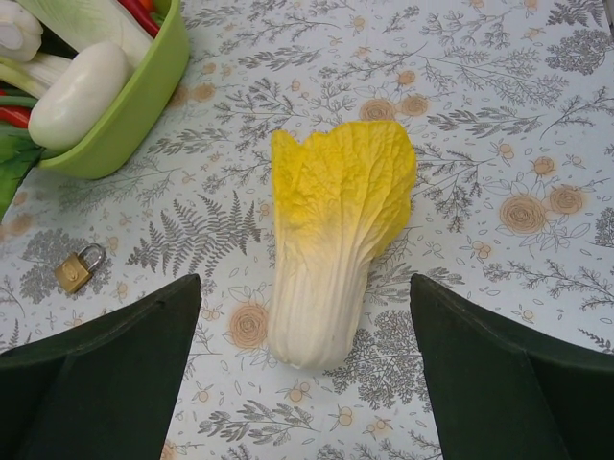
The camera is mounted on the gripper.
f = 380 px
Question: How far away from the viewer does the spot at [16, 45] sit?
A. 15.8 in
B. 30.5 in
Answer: A.

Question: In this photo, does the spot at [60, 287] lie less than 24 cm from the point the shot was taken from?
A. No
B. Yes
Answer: A.

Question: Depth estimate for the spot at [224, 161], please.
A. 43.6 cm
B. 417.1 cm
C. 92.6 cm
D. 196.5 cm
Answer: A.

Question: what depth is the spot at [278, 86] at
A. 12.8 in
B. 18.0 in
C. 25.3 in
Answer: B.

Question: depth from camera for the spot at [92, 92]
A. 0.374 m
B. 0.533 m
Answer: A.

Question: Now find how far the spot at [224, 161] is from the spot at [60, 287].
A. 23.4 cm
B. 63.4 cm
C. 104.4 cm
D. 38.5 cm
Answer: A.

